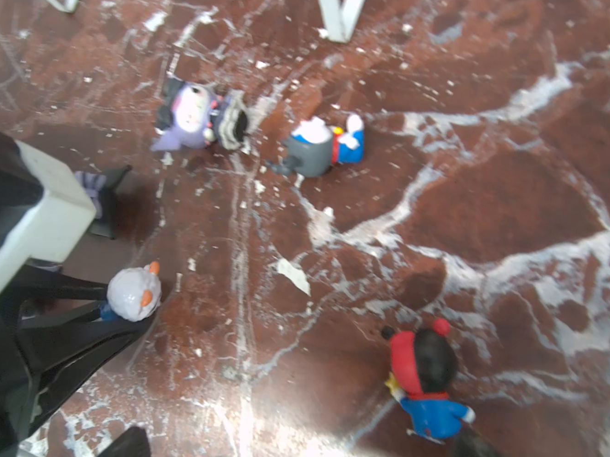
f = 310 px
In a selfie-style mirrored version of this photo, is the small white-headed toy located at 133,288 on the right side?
yes
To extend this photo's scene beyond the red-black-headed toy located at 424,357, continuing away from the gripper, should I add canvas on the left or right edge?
right
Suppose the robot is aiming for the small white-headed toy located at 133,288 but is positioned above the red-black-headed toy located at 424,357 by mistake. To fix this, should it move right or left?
left
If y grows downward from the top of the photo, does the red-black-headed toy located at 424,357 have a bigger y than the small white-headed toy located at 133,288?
yes
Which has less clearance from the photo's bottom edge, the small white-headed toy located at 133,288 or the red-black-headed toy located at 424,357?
the red-black-headed toy
